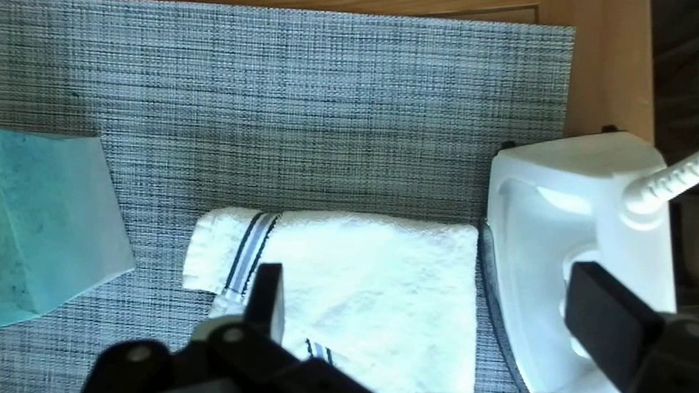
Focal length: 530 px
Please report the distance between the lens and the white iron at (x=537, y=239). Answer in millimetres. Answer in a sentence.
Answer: The distance between the lens and the white iron at (x=537, y=239) is 357 mm.
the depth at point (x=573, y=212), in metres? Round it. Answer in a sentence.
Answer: The distance between the lens and point (x=573, y=212) is 0.31 m.
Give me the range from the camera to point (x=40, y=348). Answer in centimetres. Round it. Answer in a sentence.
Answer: Measured from the camera, point (x=40, y=348) is 42 cm away.
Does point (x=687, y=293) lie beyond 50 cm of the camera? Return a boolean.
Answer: True
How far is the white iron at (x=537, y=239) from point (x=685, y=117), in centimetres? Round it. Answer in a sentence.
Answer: Point (x=685, y=117) lies at a distance from the white iron at (x=537, y=239) of about 57 cm.
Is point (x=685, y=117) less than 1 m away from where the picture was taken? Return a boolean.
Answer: True
